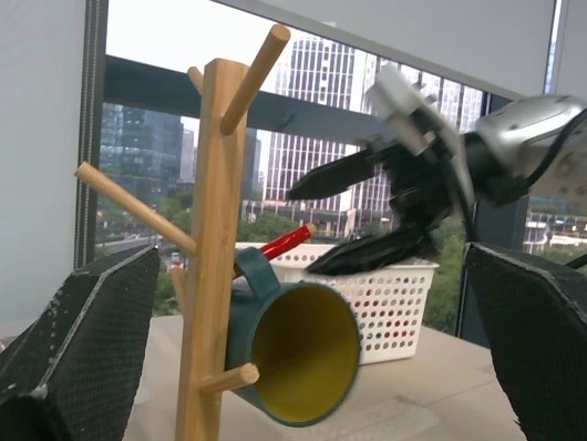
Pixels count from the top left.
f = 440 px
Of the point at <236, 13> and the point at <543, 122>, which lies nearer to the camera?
The point at <543, 122>
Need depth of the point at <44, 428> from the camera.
6 centimetres
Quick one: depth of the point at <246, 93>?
20 centimetres
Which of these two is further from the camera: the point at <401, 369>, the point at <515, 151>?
The point at <401, 369>
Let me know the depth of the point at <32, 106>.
63 centimetres
